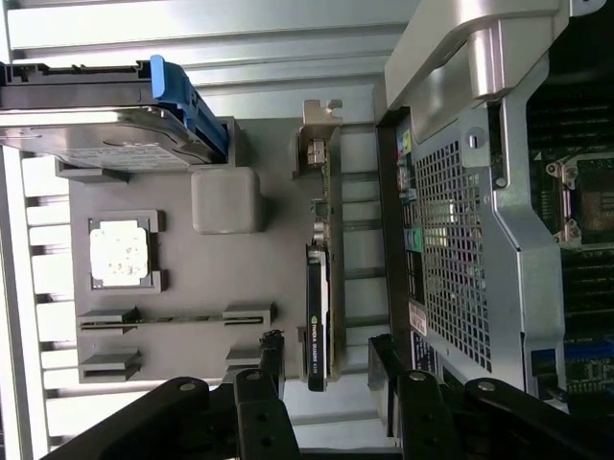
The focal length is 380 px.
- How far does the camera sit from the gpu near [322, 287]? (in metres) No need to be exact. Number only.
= 0.23
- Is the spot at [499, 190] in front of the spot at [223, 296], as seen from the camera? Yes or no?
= Yes.
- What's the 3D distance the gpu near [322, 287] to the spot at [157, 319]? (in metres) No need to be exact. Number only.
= 0.15
